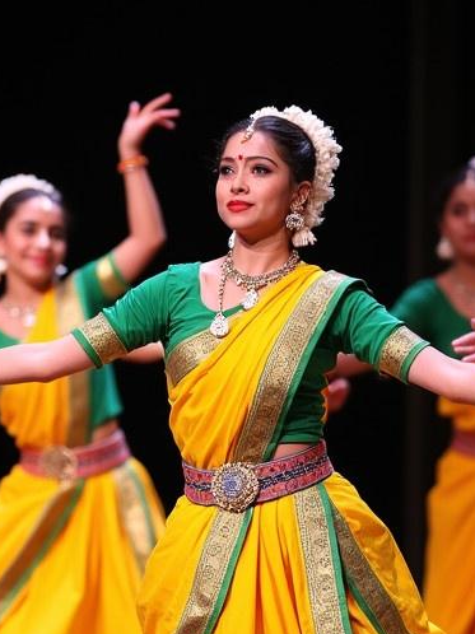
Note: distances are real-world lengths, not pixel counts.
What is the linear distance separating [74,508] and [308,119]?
2739 mm

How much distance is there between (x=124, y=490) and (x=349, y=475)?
3.76 m

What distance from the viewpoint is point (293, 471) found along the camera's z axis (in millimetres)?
6830

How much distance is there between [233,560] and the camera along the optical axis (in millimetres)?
6735

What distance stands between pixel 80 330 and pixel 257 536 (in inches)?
19.3

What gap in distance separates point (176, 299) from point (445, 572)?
126 inches

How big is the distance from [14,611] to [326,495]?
295 cm

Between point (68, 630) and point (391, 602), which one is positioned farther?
point (68, 630)

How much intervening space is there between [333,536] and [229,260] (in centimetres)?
56

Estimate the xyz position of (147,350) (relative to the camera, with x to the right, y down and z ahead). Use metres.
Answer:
(-0.20, 0.07, 9.34)

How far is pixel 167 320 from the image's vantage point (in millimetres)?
7024

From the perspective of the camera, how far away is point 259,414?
6768 mm

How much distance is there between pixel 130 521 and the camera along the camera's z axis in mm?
9753

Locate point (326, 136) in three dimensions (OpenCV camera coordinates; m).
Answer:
(0.15, -0.30, 7.16)

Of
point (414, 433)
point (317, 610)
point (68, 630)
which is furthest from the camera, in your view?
point (414, 433)

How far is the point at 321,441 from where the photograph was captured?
6.95 m

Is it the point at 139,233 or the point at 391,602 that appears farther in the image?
the point at 139,233

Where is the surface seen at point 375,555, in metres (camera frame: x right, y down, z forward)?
(0.22, 0.38, 6.85)

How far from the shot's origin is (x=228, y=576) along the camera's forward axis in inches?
265

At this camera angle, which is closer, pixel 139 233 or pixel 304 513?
pixel 304 513

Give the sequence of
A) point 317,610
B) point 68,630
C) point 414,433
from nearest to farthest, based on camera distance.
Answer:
point 317,610 < point 68,630 < point 414,433

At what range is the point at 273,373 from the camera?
6.75m

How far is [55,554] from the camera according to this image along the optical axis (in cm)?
970
